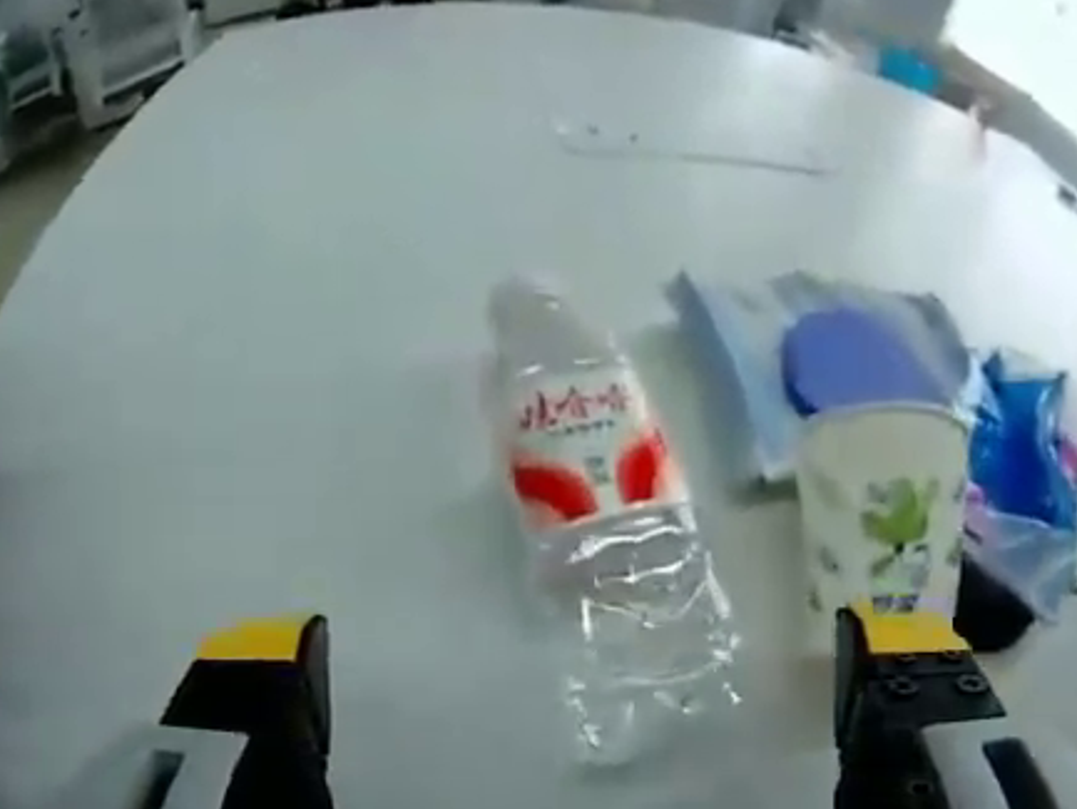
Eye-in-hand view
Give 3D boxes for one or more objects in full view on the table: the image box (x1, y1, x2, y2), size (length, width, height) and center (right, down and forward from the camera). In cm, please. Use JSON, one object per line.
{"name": "clear plastic bottle", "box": [490, 279, 739, 764], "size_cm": [16.2, 5.3, 5.7], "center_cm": [1.3, 3.1, 16.5]}

